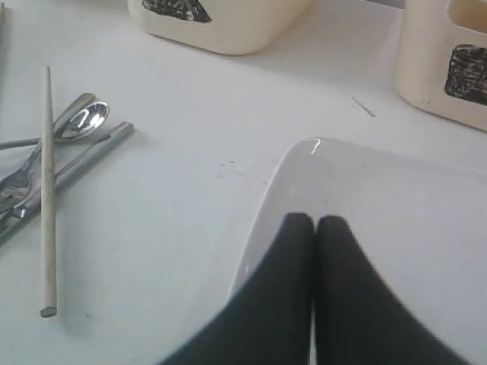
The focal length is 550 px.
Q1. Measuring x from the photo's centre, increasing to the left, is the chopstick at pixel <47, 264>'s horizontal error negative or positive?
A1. positive

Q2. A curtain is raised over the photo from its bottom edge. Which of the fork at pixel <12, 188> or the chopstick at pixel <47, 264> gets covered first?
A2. the chopstick

